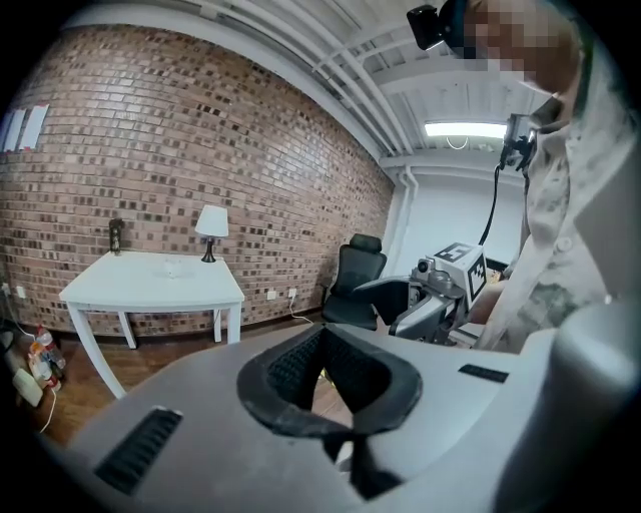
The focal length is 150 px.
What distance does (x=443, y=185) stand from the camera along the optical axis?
2071 millimetres

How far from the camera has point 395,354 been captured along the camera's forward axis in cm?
6.3

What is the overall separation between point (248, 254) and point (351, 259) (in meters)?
1.05

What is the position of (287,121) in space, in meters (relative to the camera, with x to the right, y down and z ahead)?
(-0.291, -1.153, 1.052)

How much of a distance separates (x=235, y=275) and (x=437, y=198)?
309.4cm

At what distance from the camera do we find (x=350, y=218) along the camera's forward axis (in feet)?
6.70

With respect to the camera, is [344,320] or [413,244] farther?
[413,244]

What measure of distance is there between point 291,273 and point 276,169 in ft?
3.34

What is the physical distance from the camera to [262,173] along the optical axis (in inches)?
42.57

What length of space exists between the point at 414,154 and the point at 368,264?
186.8cm

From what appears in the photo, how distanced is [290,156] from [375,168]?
1.56 metres

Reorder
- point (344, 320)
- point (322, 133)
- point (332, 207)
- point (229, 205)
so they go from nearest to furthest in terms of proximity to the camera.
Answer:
point (229, 205) → point (344, 320) → point (322, 133) → point (332, 207)

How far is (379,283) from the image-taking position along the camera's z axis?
241 millimetres

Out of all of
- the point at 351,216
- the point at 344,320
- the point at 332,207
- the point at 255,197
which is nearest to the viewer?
the point at 255,197

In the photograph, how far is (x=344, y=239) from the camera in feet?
6.83

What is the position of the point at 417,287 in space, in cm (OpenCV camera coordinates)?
(14.5, 5.0, 20.4)

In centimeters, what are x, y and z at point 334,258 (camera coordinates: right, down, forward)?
(17.2, 5.5, 203.8)

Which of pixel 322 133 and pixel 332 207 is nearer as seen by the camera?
pixel 322 133

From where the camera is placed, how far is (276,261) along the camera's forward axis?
1.42 metres

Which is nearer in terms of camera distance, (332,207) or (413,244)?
(332,207)

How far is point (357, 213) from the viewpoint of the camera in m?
2.13

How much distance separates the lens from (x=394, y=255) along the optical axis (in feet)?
8.53

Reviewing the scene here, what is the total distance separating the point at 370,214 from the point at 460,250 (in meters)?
2.39
